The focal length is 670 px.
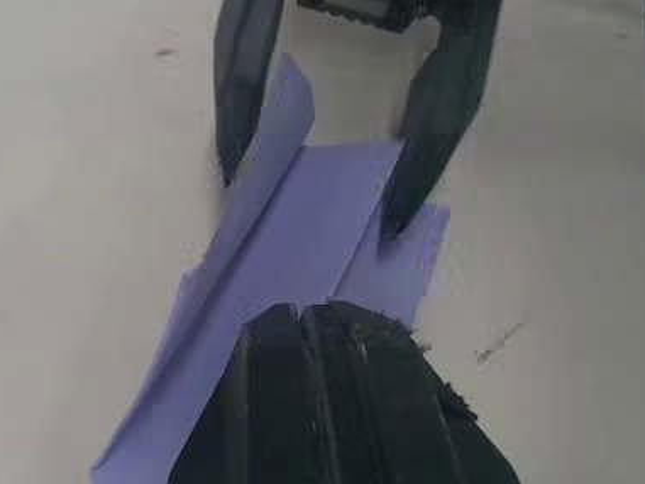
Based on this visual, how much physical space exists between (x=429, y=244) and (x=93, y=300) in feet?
0.305

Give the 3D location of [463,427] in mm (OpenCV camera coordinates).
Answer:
(14, 19, 70)

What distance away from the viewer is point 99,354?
171 mm

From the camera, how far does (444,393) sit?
7.2cm

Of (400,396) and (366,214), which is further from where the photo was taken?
(366,214)

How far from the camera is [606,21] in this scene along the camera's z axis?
0.244 metres

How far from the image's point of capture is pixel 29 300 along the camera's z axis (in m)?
0.185

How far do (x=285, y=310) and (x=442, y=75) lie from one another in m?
0.102

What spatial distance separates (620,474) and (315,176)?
10.2cm

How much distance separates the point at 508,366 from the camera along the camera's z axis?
0.165m

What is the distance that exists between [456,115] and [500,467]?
0.116m

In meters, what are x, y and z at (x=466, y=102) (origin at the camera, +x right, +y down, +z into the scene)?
(0.035, -0.034, 0.170)

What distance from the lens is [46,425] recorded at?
16.1 centimetres

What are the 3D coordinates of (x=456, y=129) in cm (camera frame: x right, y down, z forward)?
(3.3, -2.8, 16.8)

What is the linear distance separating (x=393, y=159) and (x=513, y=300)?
0.155ft

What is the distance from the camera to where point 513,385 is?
162mm

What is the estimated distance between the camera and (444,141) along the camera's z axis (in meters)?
0.168

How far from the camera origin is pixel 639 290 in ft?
0.584
